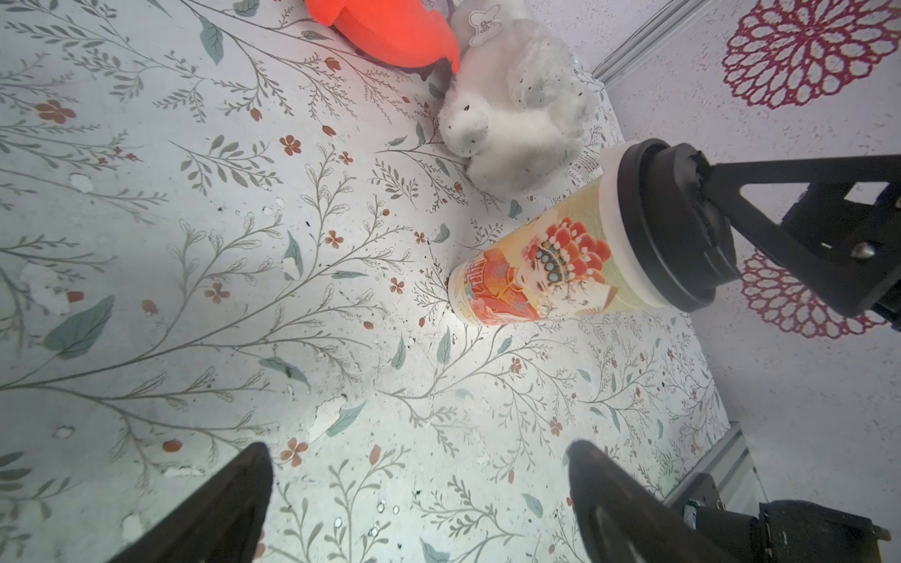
To get to the black round lid in this view, which way must the orange plush slide, left or right?
[a] right [b] left
Answer:
[a] right
To reach the orange plush in this image, which way should the black round lid go vertically?
[a] up [b] down
Answer:
[a] up
Look at the black round lid. Is the orange plush farther from the camera than that, or closer?
[a] closer [b] farther
Answer:
[b] farther
Quick one: the black round lid narrower than 3 cm?
[a] Yes [b] No
Answer:
[b] No
